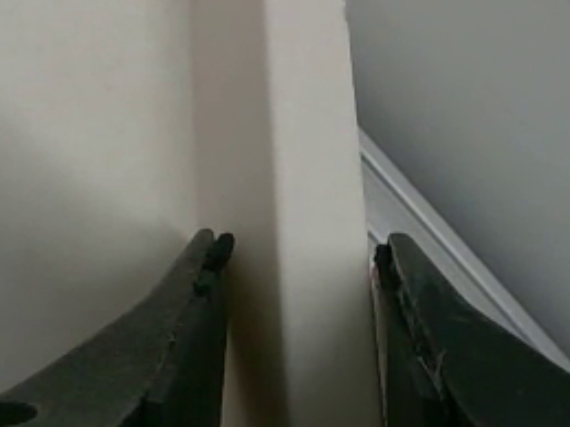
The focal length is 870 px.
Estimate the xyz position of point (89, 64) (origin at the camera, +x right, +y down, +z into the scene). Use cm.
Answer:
(-3.6, -2.7, 15.7)

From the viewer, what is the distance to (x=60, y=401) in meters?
0.083

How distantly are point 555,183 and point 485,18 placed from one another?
0.100 metres

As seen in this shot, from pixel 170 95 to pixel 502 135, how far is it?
318 mm

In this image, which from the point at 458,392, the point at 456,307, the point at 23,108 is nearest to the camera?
the point at 458,392

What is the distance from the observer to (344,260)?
0.125m

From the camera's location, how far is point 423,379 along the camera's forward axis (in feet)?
0.289

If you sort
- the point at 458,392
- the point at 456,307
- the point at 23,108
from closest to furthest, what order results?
the point at 458,392, the point at 456,307, the point at 23,108

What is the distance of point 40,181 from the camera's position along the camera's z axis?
0.502 feet

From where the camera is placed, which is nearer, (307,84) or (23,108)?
(307,84)

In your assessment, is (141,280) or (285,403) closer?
(285,403)

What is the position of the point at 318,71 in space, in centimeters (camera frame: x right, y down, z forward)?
(0.5, -2.2, 12.9)

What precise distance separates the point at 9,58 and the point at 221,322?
0.067 m

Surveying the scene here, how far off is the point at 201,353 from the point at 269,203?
30mm

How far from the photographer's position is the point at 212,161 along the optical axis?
151 mm

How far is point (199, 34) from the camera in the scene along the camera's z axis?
0.518ft

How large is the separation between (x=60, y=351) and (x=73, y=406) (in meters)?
0.073

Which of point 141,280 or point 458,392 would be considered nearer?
point 458,392

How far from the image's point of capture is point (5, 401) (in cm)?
8.4

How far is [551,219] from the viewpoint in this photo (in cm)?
46.8

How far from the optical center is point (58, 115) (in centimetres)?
15.5

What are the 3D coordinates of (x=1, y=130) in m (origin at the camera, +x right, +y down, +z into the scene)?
(-0.050, -0.015, 0.152)

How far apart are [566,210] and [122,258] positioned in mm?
349
